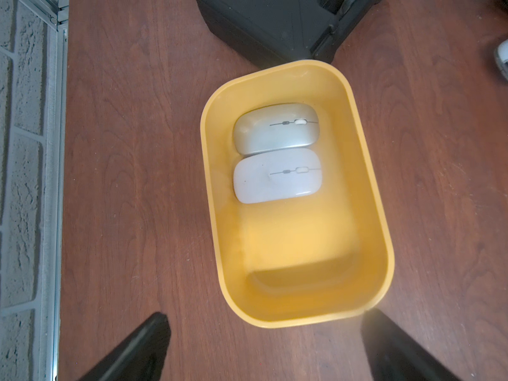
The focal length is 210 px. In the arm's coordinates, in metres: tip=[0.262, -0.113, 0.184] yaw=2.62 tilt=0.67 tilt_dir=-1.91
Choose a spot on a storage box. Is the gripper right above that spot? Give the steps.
Storage box: at (305, 251)
Where the gripper would land: (287, 266)
Offset right in the picture ≈ 0.021 m
Offset up in the picture ≈ 0.017 m
Picture right, in the arm's axes = (cos(yaw), sin(yaw)) = (cos(2.62), sin(2.62)) = (-0.867, 0.498)
Picture up, in the arm's axes = (-sin(yaw), cos(yaw)) = (-0.498, -0.867)
Move = offset right · picture right + offset up · picture up = 0.021 · (-0.867, 0.498) + 0.017 · (-0.498, -0.867) = (-0.027, -0.004) m
Goal = tip + move = (0.262, -0.113) + (-0.027, -0.004) = (0.235, -0.117) m
Length of the move = √((-0.027)² + (-0.004)²) = 0.027 m
Lined up (within 0.02 m)? 0.027 ≥ 0.02, so no
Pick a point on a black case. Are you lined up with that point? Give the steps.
Black case: at (277, 32)
Where the gripper would land: (287, 266)
Offset right in the picture ≈ -0.003 m
Offset up in the picture ≈ 0.251 m
Picture right, in the arm's axes = (cos(yaw), sin(yaw)) = (cos(2.62), sin(2.62)) = (-0.867, 0.498)
Picture up, in the arm's axes = (-sin(yaw), cos(yaw)) = (-0.498, -0.867)
Move = offset right · picture right + offset up · picture up = -0.003 · (-0.867, 0.498) + 0.251 · (-0.498, -0.867) = (-0.122, -0.219) m
Goal = tip + move = (0.262, -0.113) + (-0.122, -0.219) = (0.140, -0.332) m
Length of the move = √((-0.122)² + (-0.219)²) = 0.251 m
Lined up (within 0.02 m)? 0.251 ≥ 0.02, so no
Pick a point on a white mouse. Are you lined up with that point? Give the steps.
White mouse: at (276, 175)
Where the gripper would land: (287, 266)
Offset right in the picture ≈ -0.011 m
Offset up in the picture ≈ 0.102 m
Picture right, in the arm's axes = (cos(yaw), sin(yaw)) = (cos(2.62), sin(2.62)) = (-0.867, 0.498)
Picture up, in the arm's axes = (-sin(yaw), cos(yaw)) = (-0.498, -0.867)
Move = offset right · picture right + offset up · picture up = -0.011 · (-0.867, 0.498) + 0.102 · (-0.498, -0.867) = (-0.041, -0.094) m
Goal = tip + move = (0.262, -0.113) + (-0.041, -0.094) = (0.221, -0.207) m
Length of the move = √((-0.041)² + (-0.094)²) = 0.103 m
Lined up (within 0.02 m)? 0.103 ≥ 0.02, so no
